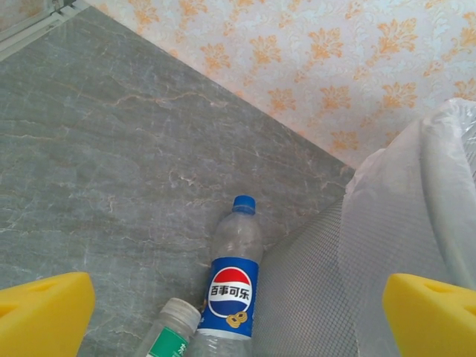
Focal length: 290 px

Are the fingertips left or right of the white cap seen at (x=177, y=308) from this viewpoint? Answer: right
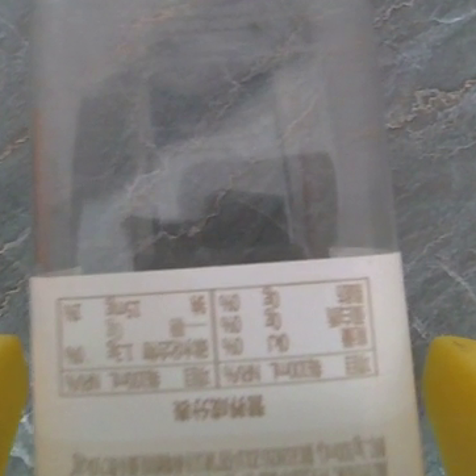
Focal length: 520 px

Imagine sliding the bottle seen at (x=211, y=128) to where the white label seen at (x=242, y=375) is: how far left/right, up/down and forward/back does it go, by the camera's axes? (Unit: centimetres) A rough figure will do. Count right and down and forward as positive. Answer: [1, 3, -7]
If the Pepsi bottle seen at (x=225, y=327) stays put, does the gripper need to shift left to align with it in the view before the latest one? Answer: Yes.
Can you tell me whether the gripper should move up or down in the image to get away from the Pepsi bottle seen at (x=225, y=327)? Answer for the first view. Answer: up
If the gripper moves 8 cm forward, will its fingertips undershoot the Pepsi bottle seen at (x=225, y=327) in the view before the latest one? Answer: Yes.
